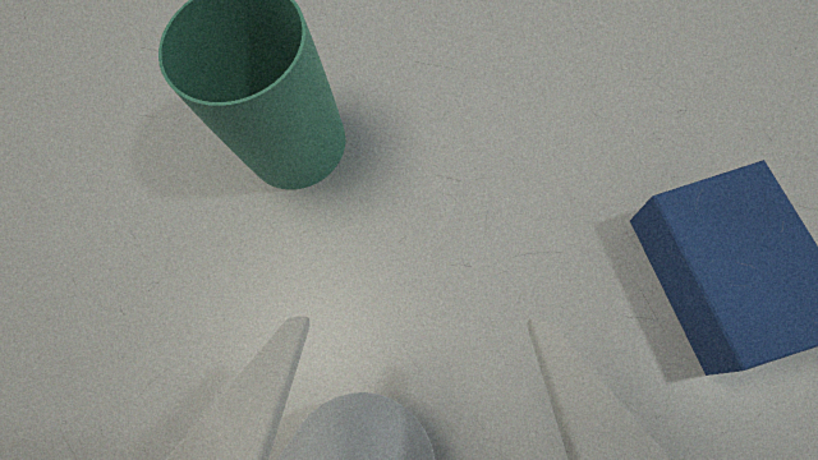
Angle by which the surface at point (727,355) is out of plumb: 1 degree
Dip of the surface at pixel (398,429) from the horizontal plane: 53 degrees
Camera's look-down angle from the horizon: 70 degrees
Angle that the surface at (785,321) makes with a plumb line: 90 degrees
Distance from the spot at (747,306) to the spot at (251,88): 232 millimetres
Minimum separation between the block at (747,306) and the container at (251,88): 139 millimetres
